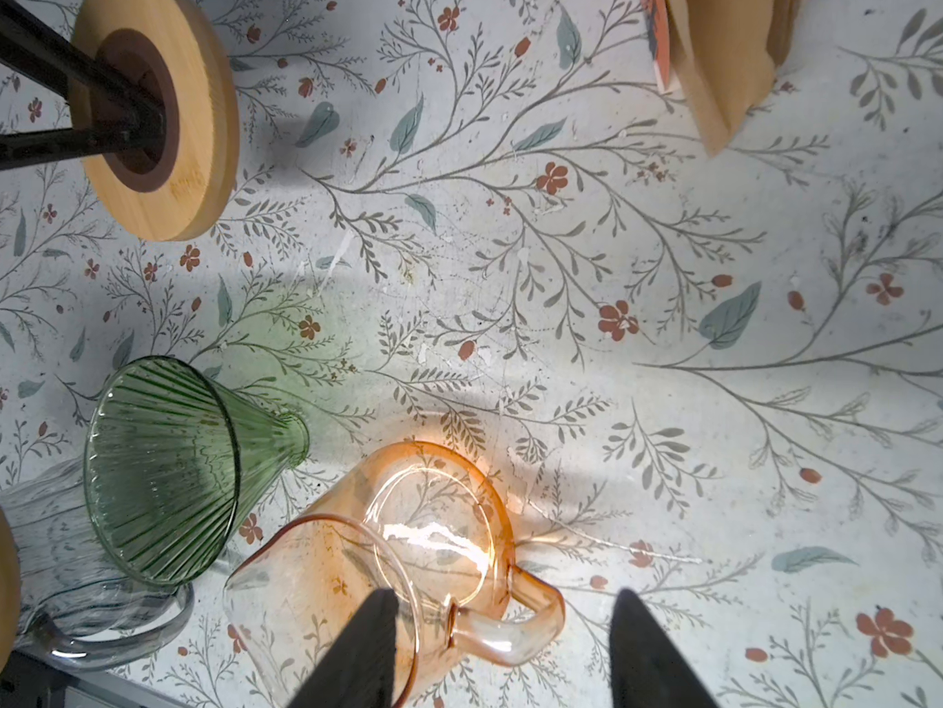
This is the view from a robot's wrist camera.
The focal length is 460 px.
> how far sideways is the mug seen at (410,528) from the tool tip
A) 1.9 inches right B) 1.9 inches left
B) 1.9 inches left
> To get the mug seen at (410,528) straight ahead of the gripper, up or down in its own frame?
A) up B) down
B) down
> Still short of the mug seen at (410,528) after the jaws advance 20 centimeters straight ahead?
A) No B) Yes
A) No
